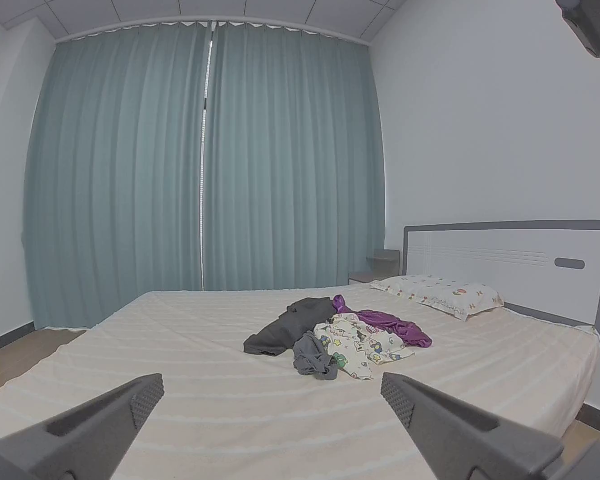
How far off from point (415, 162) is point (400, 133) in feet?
1.11

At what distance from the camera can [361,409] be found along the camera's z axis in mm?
398

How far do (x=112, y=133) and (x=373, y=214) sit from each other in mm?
2386

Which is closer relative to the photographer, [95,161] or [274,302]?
[274,302]

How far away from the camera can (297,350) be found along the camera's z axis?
59.9cm

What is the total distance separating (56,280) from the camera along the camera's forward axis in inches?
51.94

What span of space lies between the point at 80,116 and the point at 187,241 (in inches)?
60.02

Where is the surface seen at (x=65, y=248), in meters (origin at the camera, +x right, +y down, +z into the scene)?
(-1.915, 0.022, 1.354)

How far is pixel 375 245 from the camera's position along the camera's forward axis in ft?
7.26

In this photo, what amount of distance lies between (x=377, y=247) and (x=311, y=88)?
1.61 metres

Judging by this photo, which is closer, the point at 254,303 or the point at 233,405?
the point at 233,405

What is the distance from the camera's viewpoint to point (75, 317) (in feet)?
4.46

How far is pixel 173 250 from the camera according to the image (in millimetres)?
1618

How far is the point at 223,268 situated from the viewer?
1.74 meters

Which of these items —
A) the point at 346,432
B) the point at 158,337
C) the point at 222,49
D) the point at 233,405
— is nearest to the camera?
the point at 346,432

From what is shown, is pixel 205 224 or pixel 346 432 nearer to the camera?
pixel 346 432

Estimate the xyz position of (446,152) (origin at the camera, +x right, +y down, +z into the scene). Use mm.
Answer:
(1039, -625, 1492)

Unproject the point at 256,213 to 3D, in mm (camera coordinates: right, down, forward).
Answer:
(-344, -212, 1827)

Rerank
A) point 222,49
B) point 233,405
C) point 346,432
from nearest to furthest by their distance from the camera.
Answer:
point 346,432 → point 233,405 → point 222,49

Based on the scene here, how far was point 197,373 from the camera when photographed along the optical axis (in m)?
0.49

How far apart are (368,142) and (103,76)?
2.53 metres

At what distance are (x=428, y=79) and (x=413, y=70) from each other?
0.21m

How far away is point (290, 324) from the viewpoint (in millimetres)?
681
